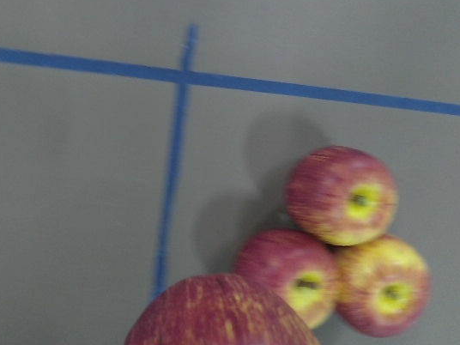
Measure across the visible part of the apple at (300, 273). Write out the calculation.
True size: about 7.0 cm
Opposite edges: (251, 237), (335, 299)
Size in pixels = sqrt((335 - 251)^2 + (299 - 237)^2) = 104 px
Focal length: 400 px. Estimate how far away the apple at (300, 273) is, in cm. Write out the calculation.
Depth = focal length * true size / size in pixels = 400 * 7.0 / 104 = 26.9 cm
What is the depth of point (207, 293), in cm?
13.5
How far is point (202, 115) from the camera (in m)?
0.302
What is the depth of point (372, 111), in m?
0.331
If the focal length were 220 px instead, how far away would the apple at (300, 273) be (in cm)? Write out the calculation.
Depth = focal length * true size / size in pixels = 220 * 7.0 / 104 = 14.8 cm
